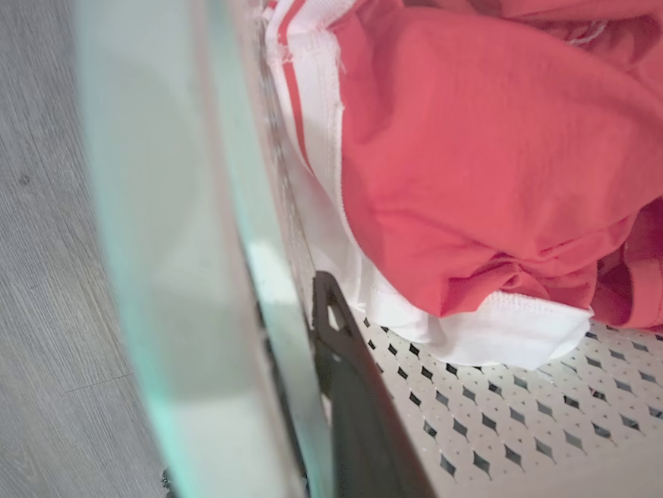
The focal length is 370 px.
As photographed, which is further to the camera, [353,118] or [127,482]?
[127,482]

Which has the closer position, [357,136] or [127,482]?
[357,136]

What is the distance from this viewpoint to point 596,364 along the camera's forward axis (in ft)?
0.614

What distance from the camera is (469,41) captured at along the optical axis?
11.4 centimetres

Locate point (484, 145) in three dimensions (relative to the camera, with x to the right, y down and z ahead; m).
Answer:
(0.052, -0.035, 0.127)

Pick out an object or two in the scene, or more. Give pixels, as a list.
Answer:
- blurred pale band (194,240)

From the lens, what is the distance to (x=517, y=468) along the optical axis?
0.504 feet

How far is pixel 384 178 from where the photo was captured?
117 millimetres

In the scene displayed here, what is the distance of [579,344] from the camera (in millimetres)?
194

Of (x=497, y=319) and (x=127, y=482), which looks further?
(x=127, y=482)

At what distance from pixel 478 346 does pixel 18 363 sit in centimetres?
47.9

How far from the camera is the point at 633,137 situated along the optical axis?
0.125 metres

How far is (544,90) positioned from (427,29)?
44mm

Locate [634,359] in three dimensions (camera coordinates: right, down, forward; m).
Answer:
(0.149, 0.054, 0.187)

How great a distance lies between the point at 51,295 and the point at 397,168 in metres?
0.417

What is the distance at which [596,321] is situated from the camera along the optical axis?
7.30 inches

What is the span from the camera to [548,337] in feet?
0.569

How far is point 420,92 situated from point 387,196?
0.033 meters
